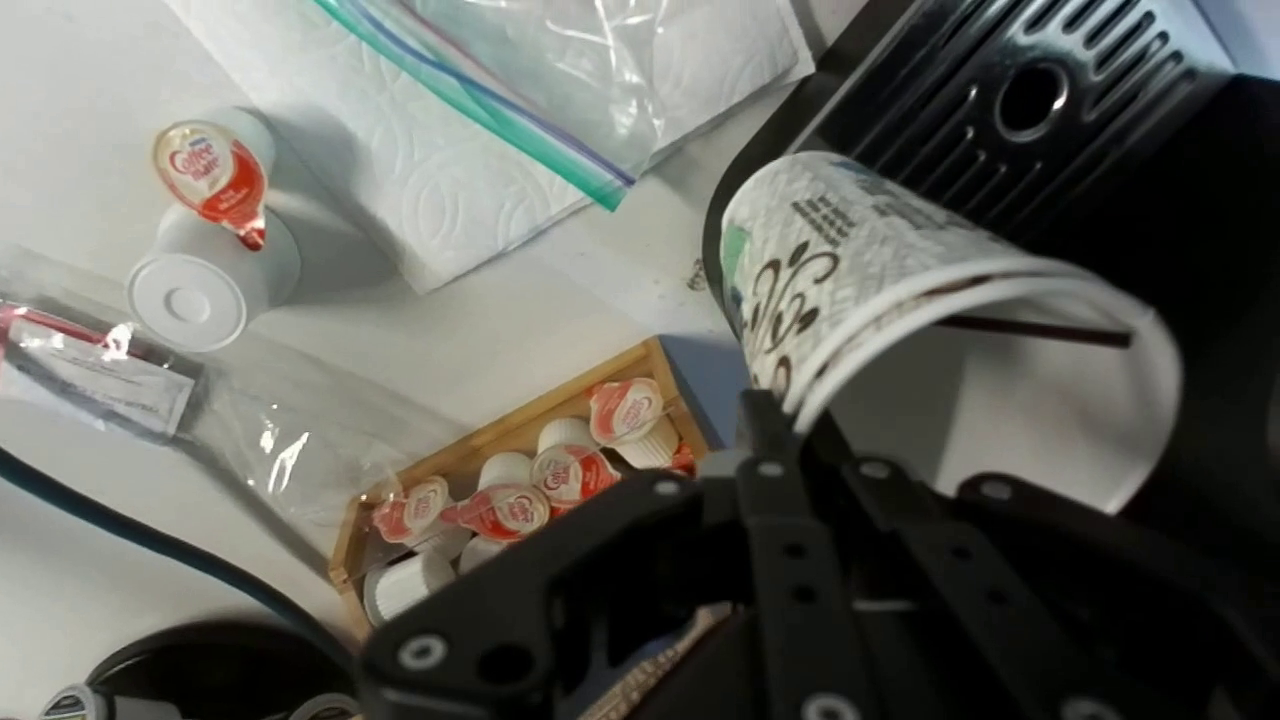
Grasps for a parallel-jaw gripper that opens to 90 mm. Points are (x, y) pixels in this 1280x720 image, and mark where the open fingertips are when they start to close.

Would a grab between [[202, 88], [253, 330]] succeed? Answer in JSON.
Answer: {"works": true}

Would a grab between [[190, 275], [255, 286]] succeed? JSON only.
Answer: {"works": false, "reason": "too_narrow"}

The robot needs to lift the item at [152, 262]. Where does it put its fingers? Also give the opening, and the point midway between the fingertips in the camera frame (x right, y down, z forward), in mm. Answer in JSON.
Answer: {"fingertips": [[123, 215], [308, 222]], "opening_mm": 61, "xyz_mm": [-154, -52, 264]}

